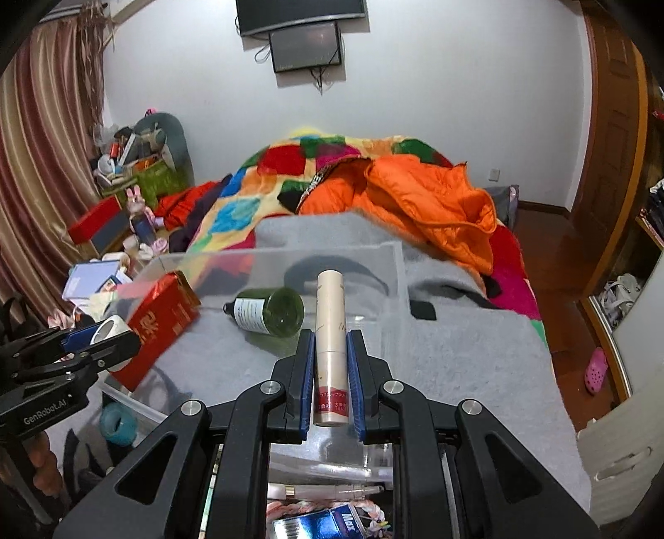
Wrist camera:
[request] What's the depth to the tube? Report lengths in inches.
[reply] 4.5
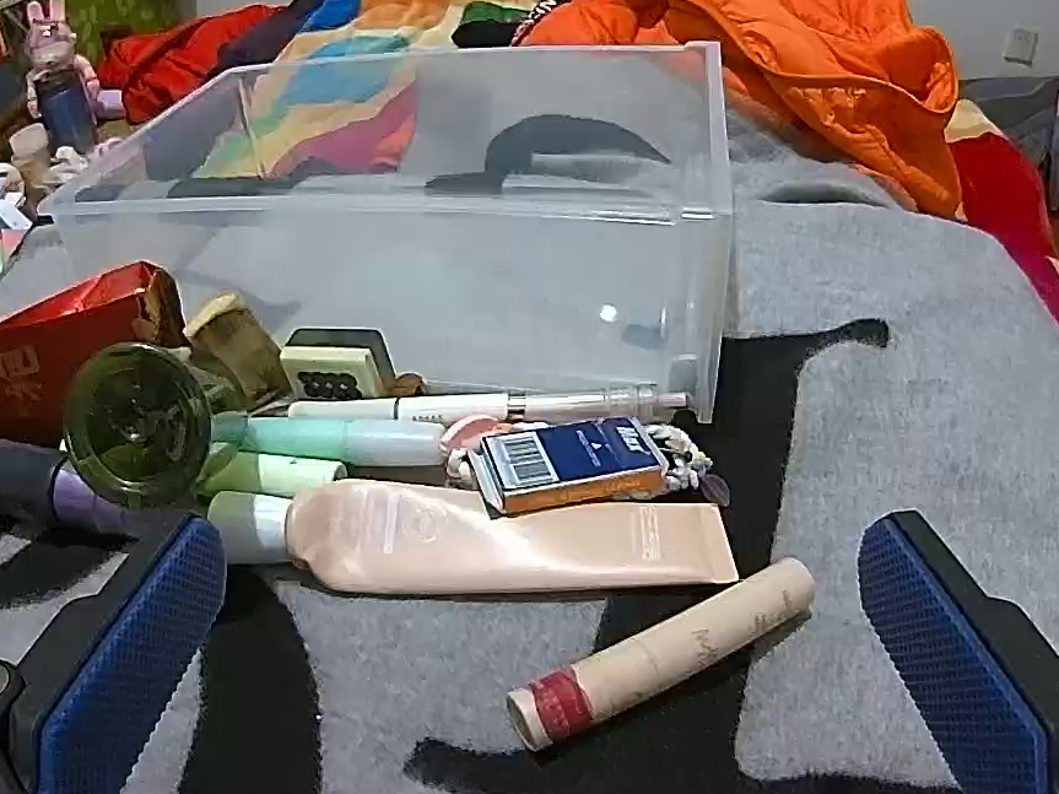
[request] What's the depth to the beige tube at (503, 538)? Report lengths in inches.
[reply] 7.7
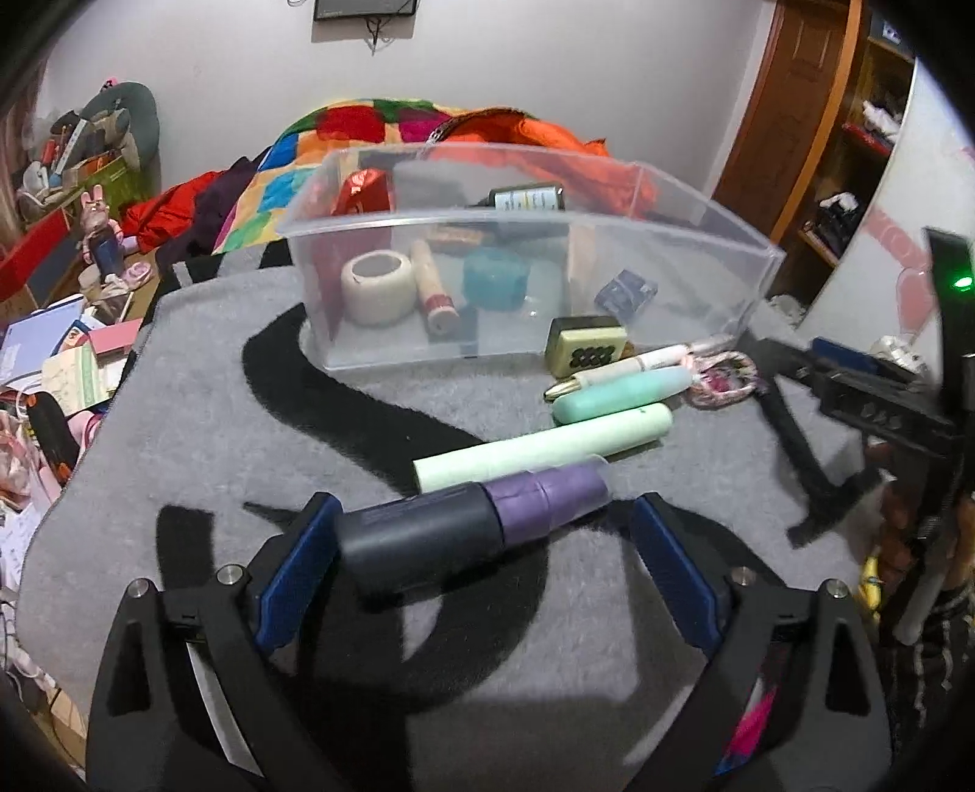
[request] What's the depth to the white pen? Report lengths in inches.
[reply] 6.8
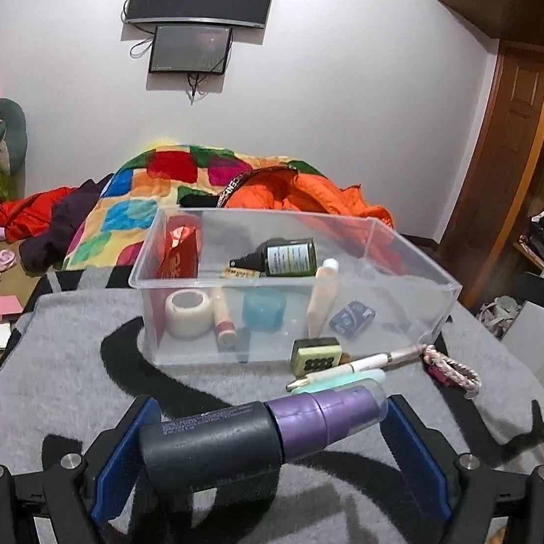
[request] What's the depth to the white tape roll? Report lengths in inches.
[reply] 7.4
